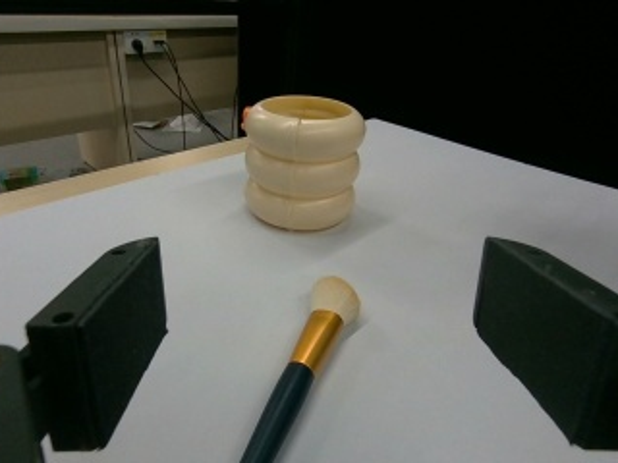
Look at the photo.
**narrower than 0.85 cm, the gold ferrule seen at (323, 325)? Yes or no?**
No.

